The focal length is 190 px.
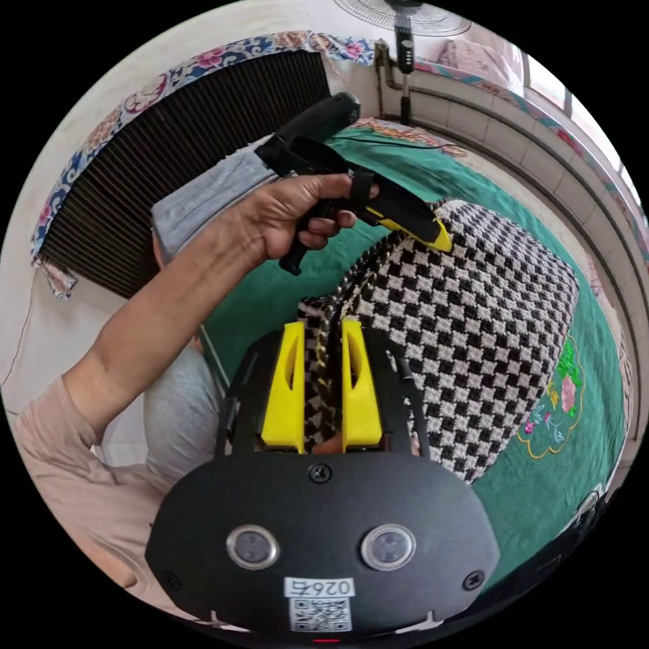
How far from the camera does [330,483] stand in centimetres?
4.3

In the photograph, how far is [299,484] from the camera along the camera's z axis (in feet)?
0.141

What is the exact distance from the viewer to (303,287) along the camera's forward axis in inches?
10.26

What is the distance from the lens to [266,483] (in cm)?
4.3

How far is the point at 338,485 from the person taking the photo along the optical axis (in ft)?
0.140

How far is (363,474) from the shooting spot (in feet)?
0.147
